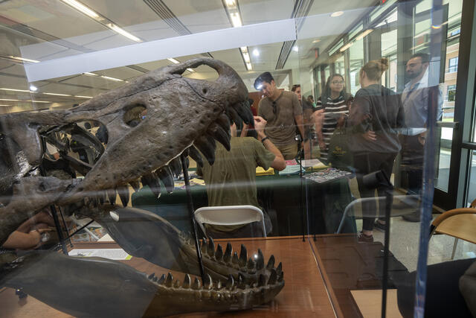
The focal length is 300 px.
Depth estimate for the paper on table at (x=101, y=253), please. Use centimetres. 135.3
